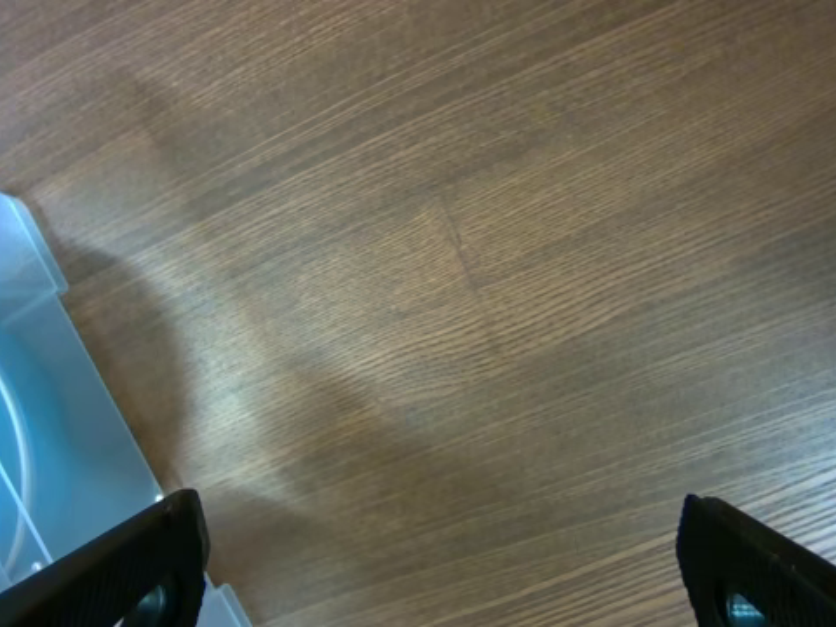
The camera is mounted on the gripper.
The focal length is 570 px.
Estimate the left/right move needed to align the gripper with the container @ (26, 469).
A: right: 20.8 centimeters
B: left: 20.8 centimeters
B

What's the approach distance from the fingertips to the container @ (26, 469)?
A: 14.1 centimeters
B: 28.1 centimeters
A

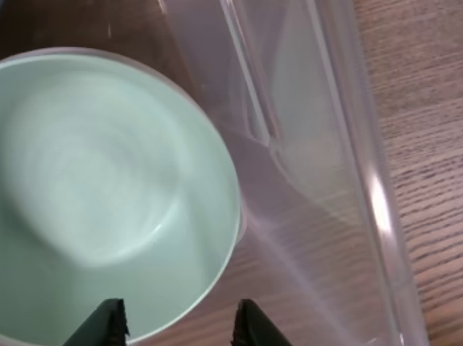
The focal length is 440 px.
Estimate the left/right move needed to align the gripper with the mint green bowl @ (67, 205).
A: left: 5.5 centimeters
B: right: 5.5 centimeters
A

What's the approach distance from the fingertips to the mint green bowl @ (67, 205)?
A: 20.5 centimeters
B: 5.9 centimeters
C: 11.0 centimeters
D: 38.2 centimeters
C

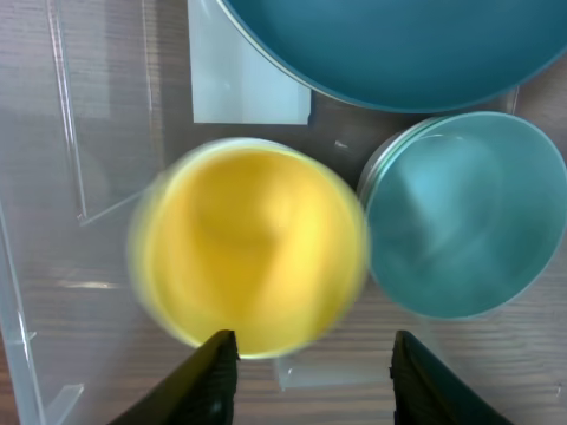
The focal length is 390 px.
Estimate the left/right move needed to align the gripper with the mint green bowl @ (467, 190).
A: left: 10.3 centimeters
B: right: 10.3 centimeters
B

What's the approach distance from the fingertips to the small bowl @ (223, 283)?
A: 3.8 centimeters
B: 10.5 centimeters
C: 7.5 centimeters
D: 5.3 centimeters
D

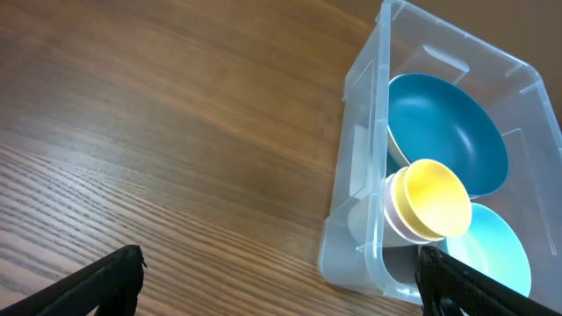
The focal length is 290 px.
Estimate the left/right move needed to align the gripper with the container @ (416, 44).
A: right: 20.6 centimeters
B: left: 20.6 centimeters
A

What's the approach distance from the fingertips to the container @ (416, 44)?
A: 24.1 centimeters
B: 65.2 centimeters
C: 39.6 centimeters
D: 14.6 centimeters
C

